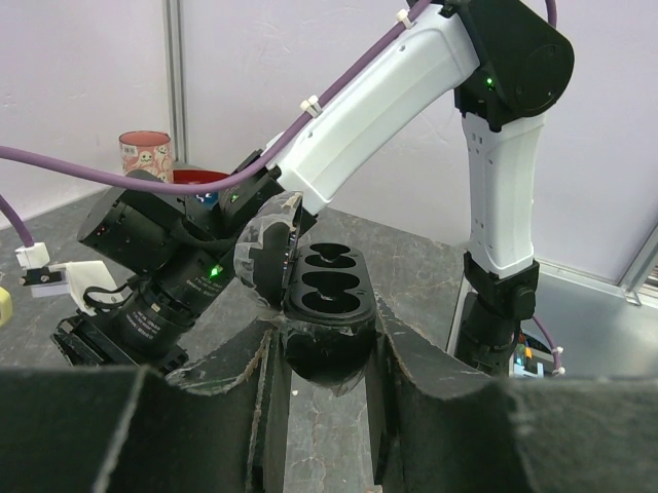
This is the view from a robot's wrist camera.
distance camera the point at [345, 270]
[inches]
5.1 in, roughly.

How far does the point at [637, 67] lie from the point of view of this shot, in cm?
About 61.1 cm from the camera.

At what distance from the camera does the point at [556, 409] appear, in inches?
1.3 in or so.

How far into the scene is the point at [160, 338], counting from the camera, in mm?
Somewhere near 331 mm.

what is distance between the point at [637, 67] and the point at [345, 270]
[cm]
Looks like 72.6 cm.

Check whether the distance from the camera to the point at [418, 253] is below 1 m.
yes

